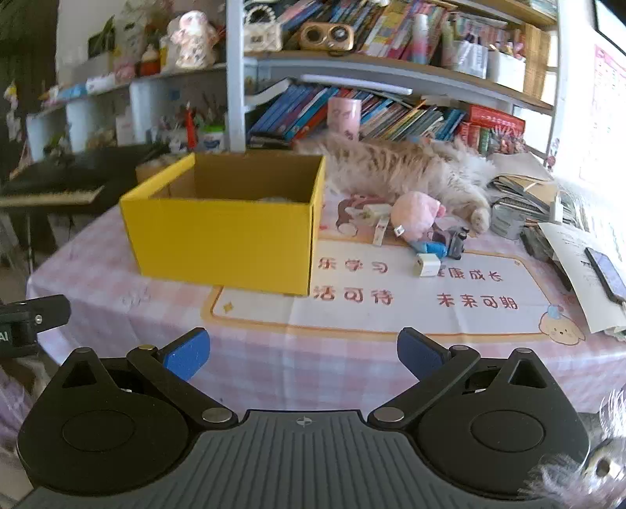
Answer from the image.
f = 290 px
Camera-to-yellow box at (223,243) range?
12.6 inches
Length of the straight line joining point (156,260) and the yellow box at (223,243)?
4.2 inches
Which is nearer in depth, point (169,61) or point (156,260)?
point (156,260)
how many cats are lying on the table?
there's one cat lying on the table.
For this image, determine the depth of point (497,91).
23.2 inches
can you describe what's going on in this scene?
a robot gripper is facing a cluttered desk covered with a pink checkered cloth, with a yellow open box and a fluffy cat lying near the back. shelves packed with books and small items stand behind it, and a keyboard instrument is off to the left. papers and a few little objects are scattered around the right side.
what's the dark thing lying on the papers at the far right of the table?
a smartphone
